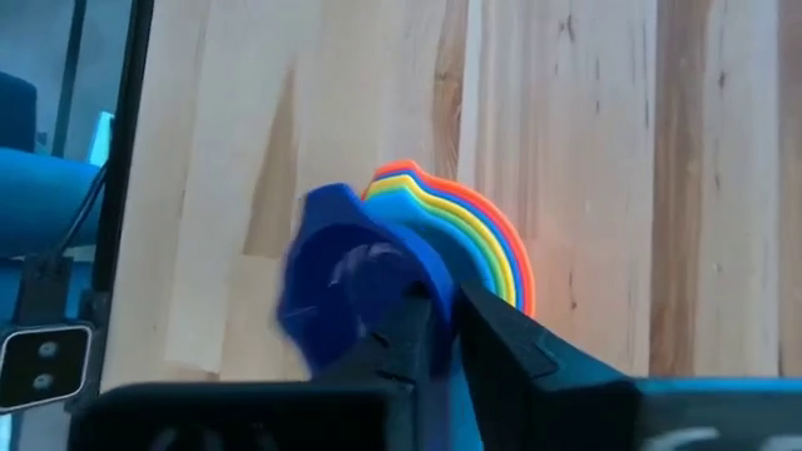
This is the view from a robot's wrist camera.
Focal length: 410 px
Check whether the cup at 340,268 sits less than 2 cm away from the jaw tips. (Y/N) N
